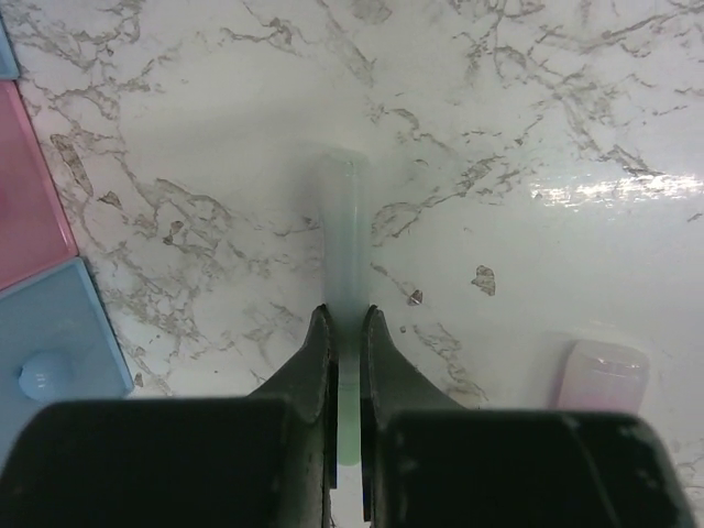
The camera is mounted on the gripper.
Question: In the actual world, pixel (197, 211) is how far from pixel (583, 164)? A rough figure will do.
Answer: ~5 in

Question: For this image, determine the depth of pixel (583, 164). A rough figure will do.
Answer: ~5 in

Question: How far away does pixel (250, 41) sit from the point where this was shot? A rough figure will do.
Answer: ~5 in

Question: Range to pixel (197, 211)? A rough figure will do.
Answer: ~7 in

Question: Checking: how far is pixel (20, 25) from my camera right now? A rough figure will do.
Answer: ~6 in

Question: How far would I have to move to get from pixel (20, 25) to pixel (136, 95) in a straight line? A rough figure will do.
Answer: ~2 in

Question: Given 5 in, is pixel (136, 95) nearer the camera than that?
Answer: nope

Question: depth of pixel (427, 153)
A rough figure will do.
Answer: ~5 in

